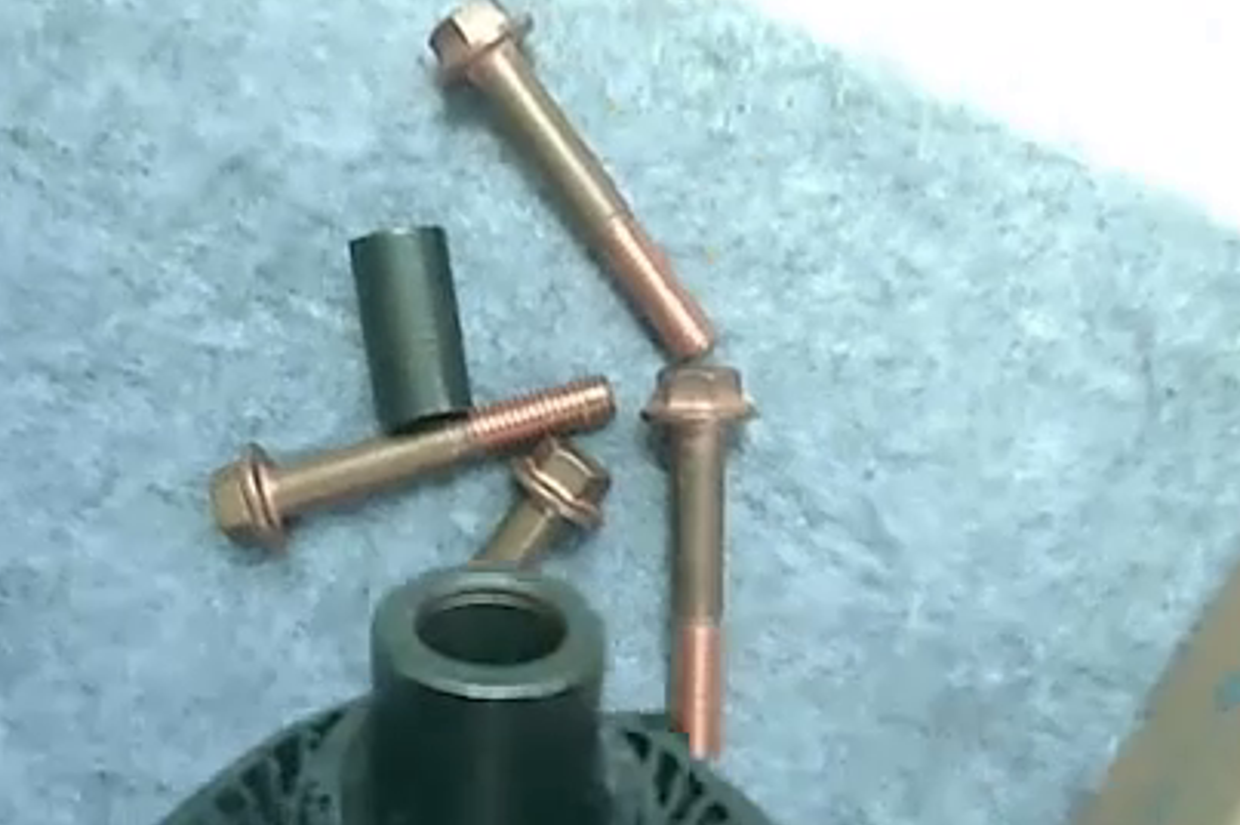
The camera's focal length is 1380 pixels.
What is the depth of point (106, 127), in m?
0.262
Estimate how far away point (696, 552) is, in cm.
25.2
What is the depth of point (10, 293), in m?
0.265
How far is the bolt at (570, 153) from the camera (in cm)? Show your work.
Actual size ≈ 7.2 cm
Opposite edges: (453, 11), (713, 326)
Size in the image = √((713 − 453)² + (326 − 11)²) = 408 px
Distance = focal length × actual size / size in the image = 1380 × 7.2 / 408 = 24.4 cm
